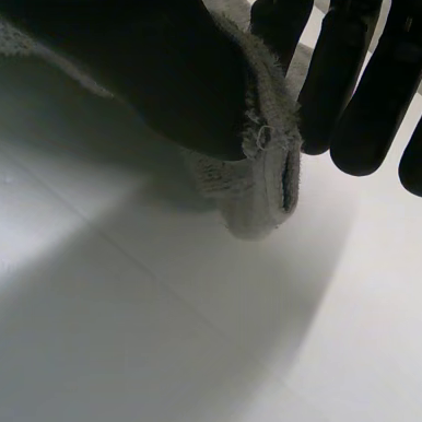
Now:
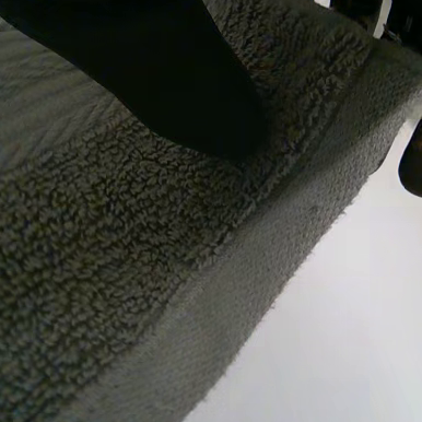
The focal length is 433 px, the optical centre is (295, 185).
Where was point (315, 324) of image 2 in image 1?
[331, 179]
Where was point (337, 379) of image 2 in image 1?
[360, 212]
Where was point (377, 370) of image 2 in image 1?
[391, 209]
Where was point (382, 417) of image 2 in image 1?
[404, 237]
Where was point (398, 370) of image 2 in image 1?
[408, 210]
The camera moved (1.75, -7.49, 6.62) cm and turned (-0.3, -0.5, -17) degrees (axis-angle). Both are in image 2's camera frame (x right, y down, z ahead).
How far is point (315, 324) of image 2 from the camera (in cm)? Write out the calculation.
Match in image 1: (331, 179)
Lens distortion: small
With the camera's turn undone = (331, 179) rotated by (0.3, 0.5, 17) degrees = (335, 188)
Parallax in y = 188 − 324 = -136 px
Pixels from centre = 188 − 185 = 3 px
Depth = (focal length × move down − pixels from centre × move ahead) / parallax = (433 × (-7.49) − 3 × 6.62) / (-136) = (-3243.17 − 19.86) / (-136) = -3263.03 / (-136) = 24.0 cm
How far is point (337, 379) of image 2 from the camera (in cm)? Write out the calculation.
Match in image 1: (360, 212)
Lens distortion: small
With the camera's turn undone = (360, 212) rotated by (0.3, 0.5, 17) degrees = (353, 228)
Parallax in y = 228 − 379 = -151 px
Pixels from centre = 228 − 185 = 43 px
Depth = (focal length × move down − pixels from centre × move ahead) / parallax = (433 × (-7.49) − 43 × 6.62) / (-151) = (-3243.17 − 284.66) / (-151) = -3527.83 / (-151) = 23.4 cm
